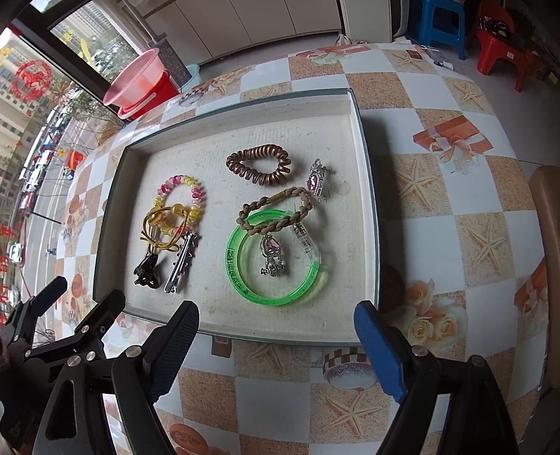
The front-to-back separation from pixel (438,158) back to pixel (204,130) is 67 mm.
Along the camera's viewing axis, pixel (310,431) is 135 mm out.
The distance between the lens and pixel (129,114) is 881 mm.
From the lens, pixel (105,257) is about 220 mm away.
